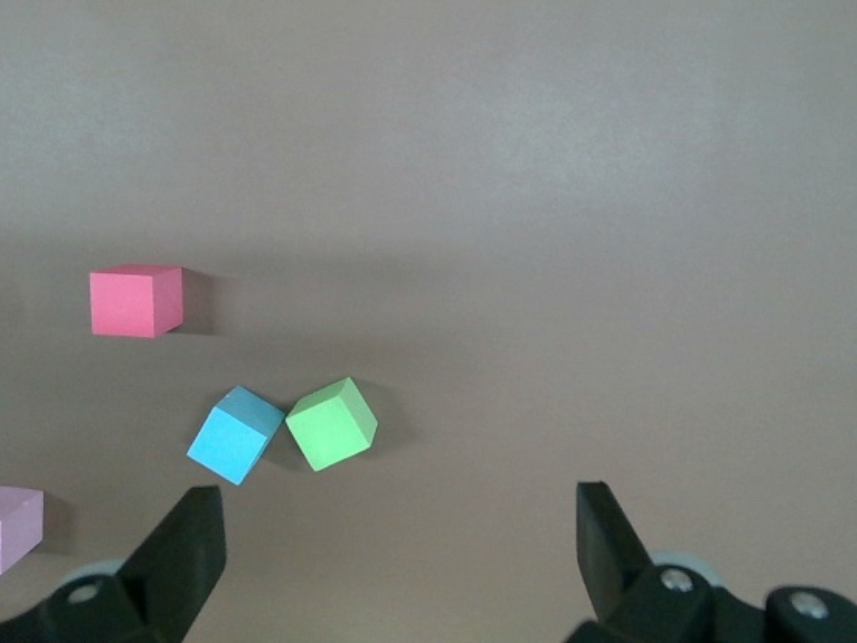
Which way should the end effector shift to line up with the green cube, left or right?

left

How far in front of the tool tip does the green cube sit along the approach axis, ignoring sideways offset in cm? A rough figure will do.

about 39 cm

